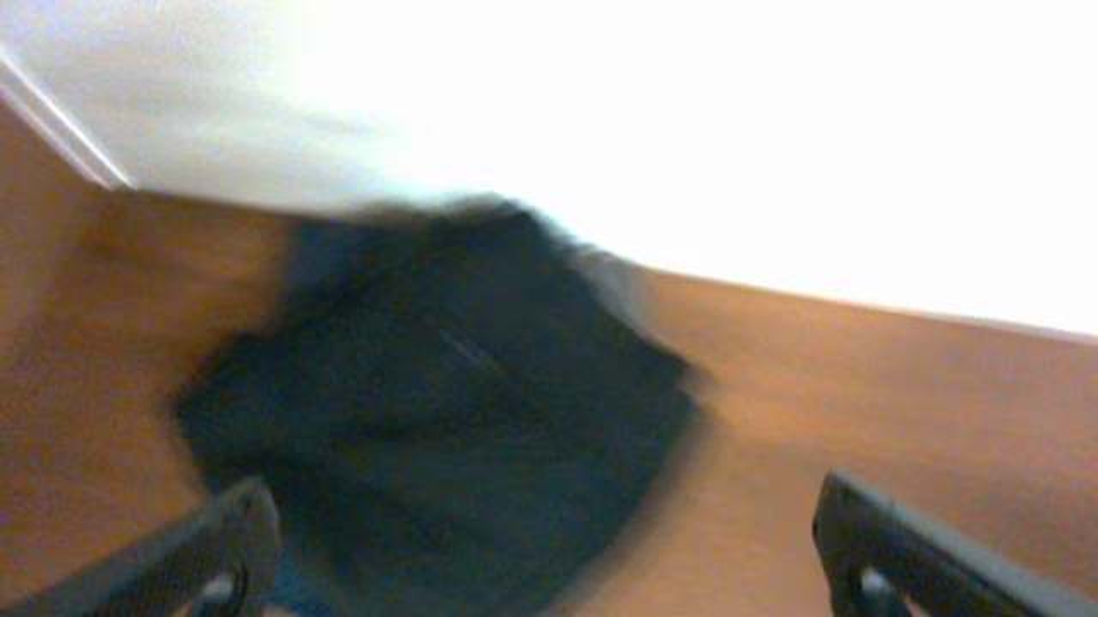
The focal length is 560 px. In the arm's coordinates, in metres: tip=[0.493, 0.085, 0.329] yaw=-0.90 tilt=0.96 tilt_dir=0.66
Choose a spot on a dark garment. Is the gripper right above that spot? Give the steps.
Dark garment: pixel (452, 412)
Going straight down, the gripper lands at: (536, 584)
Error right in the image ≈ -0.063 m
Error up in the image ≈ 0.111 m
Image right, in the arm's axes = (cos(yaw), sin(yaw)) = (cos(-0.90), sin(-0.90)) = (0.622, -0.783)
Image up, in the arm's axes = (-sin(yaw), cos(yaw)) = (0.783, 0.622)
Move = error right × image right + error up × image up = -0.063 × (0.622, -0.783) + 0.111 × (0.783, 0.622) = (0.048, 0.118) m
Target = tip + move = (0.493, 0.085) + (0.048, 0.118) = (0.541, 0.203) m
Length of the move = √(0.048² + 0.118²) = 0.127 m
Lined up (within 0.02 m)? 0.127 ≥ 0.02, so no
